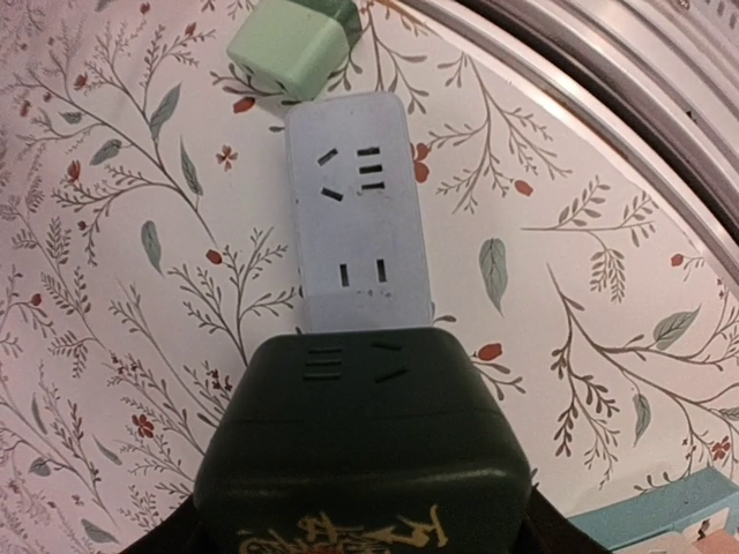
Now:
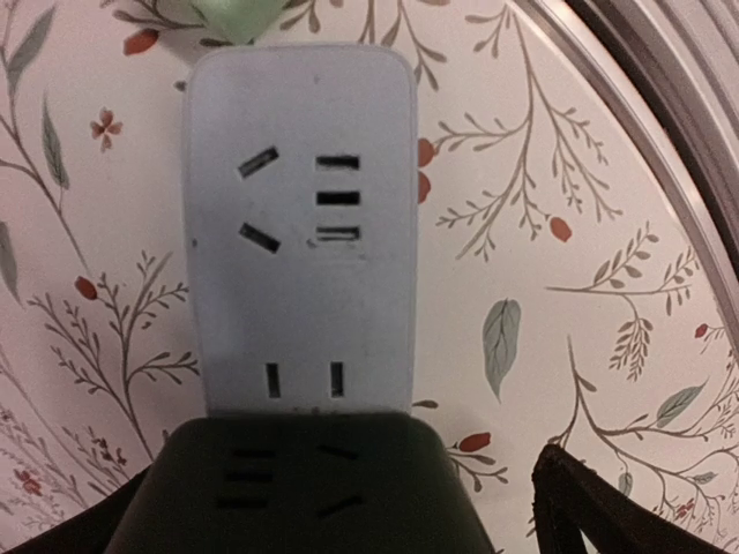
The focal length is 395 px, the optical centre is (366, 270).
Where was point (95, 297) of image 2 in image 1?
[220, 262]
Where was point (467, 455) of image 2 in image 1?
[485, 363]
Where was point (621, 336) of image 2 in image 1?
[595, 263]
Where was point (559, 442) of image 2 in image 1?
[562, 355]
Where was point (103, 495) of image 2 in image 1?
[208, 424]
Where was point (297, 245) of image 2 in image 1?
[352, 195]
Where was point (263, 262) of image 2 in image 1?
[335, 206]
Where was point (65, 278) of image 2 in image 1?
[198, 252]
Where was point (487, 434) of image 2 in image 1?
[499, 345]
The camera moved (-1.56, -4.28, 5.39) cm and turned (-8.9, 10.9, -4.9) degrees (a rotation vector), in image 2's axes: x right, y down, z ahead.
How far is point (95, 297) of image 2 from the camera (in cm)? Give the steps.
Match in image 1: (220, 262)
Lens distortion: too large to triangulate
Depth ≈ 9.4 cm
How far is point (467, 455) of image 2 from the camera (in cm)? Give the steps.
Match in image 1: (485, 363)
Lens distortion: too large to triangulate
Depth ≈ 11.4 cm
